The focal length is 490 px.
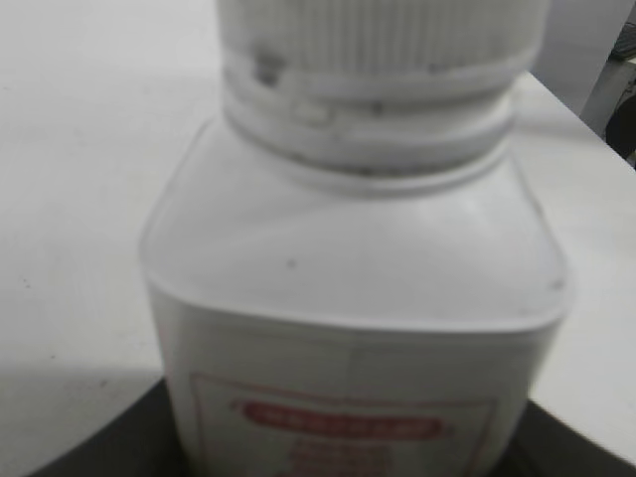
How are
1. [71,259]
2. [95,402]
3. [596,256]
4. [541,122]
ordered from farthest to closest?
[541,122], [596,256], [71,259], [95,402]

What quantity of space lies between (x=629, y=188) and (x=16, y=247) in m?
0.318

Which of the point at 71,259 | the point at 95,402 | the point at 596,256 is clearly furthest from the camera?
the point at 596,256

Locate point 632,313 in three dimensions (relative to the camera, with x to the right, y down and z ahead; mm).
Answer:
(132, 38, 207)

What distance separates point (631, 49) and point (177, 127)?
0.863 meters

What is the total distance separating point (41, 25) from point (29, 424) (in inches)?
12.53

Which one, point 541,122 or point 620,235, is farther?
point 541,122

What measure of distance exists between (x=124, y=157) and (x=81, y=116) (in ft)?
0.156

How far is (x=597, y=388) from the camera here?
17.3 cm

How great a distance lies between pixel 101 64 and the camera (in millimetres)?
319

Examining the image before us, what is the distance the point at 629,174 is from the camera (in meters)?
0.307

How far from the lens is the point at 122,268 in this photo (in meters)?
0.184

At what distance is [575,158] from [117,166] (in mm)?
272

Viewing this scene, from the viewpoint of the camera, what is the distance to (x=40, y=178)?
8.63 inches

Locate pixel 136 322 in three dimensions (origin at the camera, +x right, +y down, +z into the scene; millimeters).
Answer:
(-61, 34, 166)

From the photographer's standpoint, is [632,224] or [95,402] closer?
[95,402]

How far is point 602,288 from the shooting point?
21.7 centimetres

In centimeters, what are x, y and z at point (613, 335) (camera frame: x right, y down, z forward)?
(11.7, 4.5, 19.5)

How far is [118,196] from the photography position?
217 millimetres

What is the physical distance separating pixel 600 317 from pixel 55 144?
0.259m

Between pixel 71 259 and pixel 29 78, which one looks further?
pixel 29 78

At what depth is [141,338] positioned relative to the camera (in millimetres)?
162

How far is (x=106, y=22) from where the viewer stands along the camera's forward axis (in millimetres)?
378
